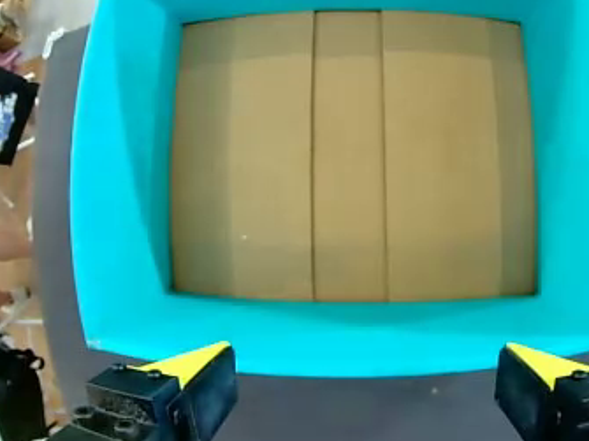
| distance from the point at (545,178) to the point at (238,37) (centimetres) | 32.5 |
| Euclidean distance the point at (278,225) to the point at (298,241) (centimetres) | 2.3 |
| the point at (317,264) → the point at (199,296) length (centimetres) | 12.3 |
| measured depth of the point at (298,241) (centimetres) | 33.7 |
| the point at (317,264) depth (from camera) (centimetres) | 33.4 |
